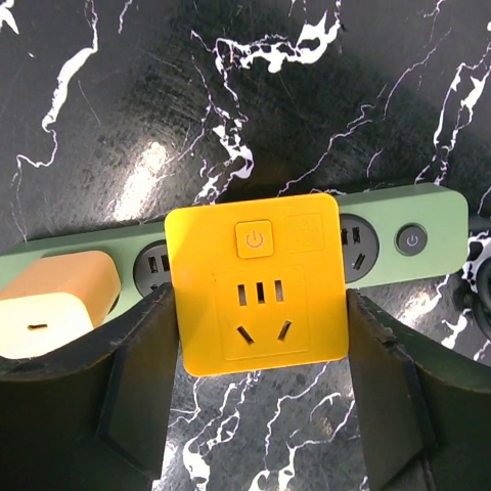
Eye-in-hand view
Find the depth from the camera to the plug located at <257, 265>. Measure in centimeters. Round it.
About 14 centimeters.
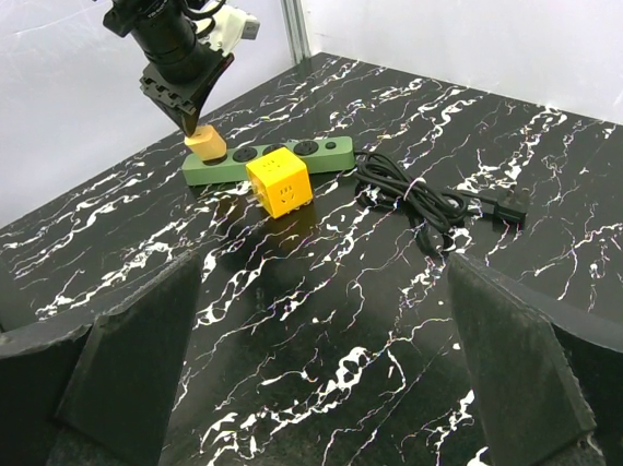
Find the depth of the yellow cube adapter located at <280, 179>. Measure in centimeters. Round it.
About 52 centimeters.
